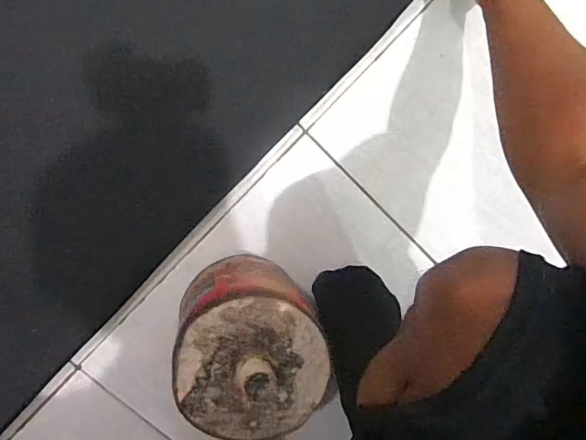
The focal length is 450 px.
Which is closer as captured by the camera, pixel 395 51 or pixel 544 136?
pixel 544 136

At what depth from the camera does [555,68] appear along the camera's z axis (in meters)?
0.352

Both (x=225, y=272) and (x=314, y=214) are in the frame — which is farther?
(x=314, y=214)

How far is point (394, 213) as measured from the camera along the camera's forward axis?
0.583 metres

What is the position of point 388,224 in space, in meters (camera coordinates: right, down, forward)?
(0.121, 0.004, 0.584)

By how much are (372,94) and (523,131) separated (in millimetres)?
219

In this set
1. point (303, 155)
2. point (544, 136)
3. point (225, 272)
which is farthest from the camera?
point (303, 155)

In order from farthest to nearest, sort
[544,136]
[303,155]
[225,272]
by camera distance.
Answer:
[303,155], [225,272], [544,136]

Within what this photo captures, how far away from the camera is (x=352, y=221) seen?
1.908 feet

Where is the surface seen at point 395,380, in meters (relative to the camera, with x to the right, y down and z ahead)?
(0.065, 0.102, 0.302)

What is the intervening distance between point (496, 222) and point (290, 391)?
350 mm

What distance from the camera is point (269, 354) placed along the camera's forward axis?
0.425m

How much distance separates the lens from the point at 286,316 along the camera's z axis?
42.4 cm

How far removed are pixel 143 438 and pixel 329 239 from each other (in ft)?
1.139

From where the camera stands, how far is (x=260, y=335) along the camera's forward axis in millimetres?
422

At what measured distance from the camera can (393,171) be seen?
0.574 m

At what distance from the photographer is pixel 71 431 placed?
1.894 ft

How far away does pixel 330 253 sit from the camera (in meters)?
0.582

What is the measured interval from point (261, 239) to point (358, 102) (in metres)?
0.204

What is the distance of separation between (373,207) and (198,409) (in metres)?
0.311

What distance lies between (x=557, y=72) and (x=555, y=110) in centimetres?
3.7

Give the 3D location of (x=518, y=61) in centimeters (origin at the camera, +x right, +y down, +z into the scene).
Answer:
(19.1, -13.5, 38.4)

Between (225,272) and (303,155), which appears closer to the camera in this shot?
(225,272)
